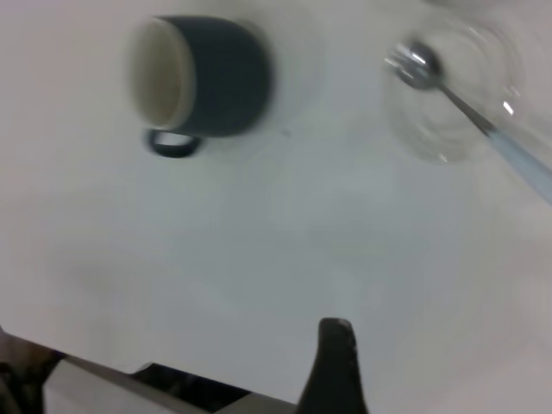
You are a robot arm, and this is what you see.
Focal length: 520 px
**Determine whether the point at [29, 183] is located at a distance greater than 40 cm from the camera.**
Yep.

**Estimate how far the point at [176, 128] lies from the point at [210, 260] in the physical scene. Use centimetres. A rough figure will do.**
17

**how about the point at [117, 307], is it farther than 37 cm from the camera**
Yep.

**How far is the point at [210, 260] from me, looking through this camera (centimetres)? A rough figure will do.**
52

**Can you tell how far the point at [176, 128] is from the camera (centimetres)? A rough figure will do.**
39

